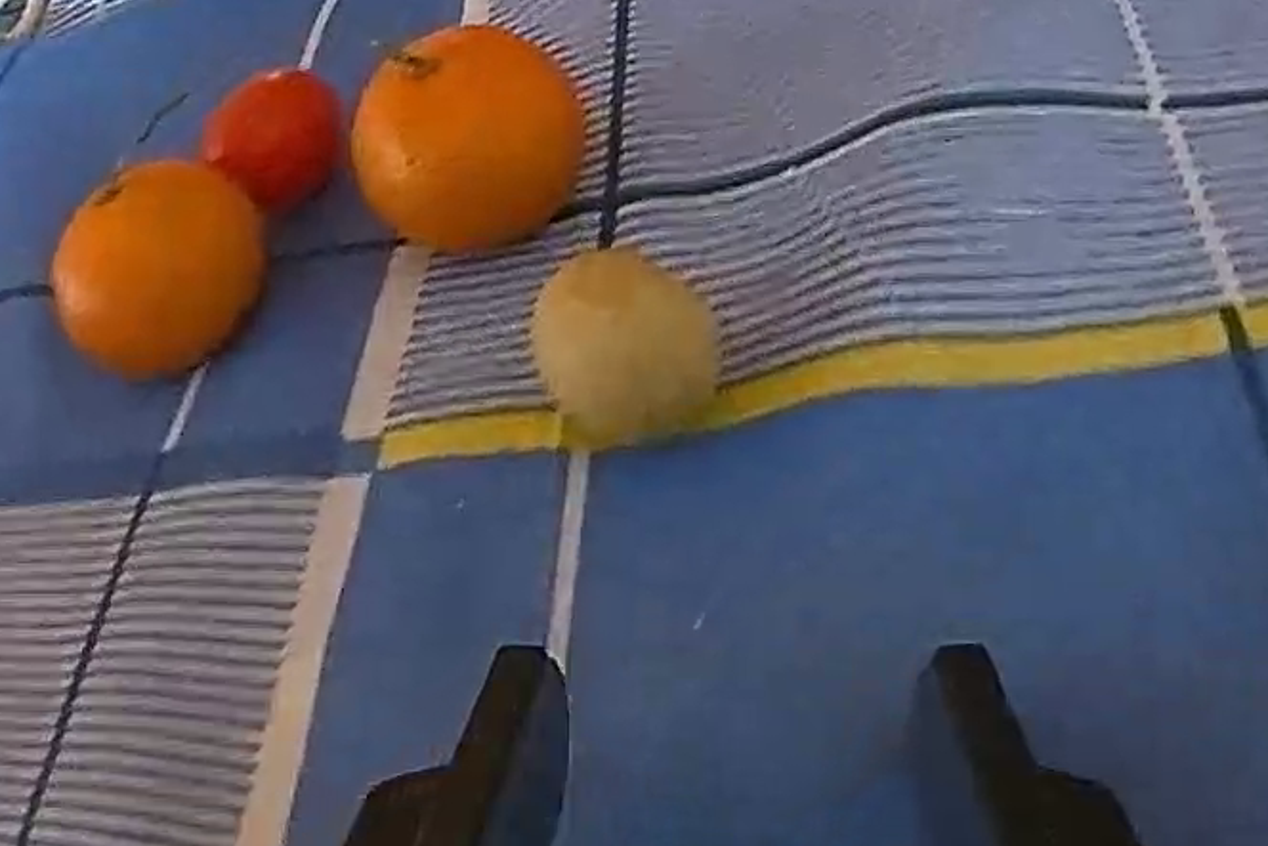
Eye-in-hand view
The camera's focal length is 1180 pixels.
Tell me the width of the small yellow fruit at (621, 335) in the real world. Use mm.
25mm, roughly.
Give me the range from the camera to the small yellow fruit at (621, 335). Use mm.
Approximately 152mm.
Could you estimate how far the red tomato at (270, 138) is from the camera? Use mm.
It's about 207mm away.
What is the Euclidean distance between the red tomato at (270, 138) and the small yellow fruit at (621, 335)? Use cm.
~10cm
